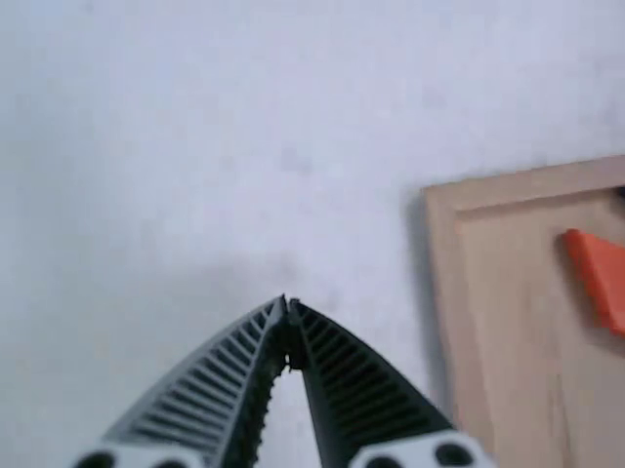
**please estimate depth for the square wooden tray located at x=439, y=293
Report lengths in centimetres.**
I'd say 14.3 centimetres.

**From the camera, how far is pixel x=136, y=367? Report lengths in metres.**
0.152 metres, roughly.

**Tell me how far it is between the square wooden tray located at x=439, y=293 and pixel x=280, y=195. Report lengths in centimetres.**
Estimated: 6.2 centimetres.

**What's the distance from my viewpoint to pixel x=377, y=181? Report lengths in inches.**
Its depth is about 5.9 inches.

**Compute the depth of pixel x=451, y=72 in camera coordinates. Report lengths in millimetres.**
It's roughly 150 millimetres from the lens.

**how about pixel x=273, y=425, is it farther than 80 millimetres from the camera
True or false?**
true

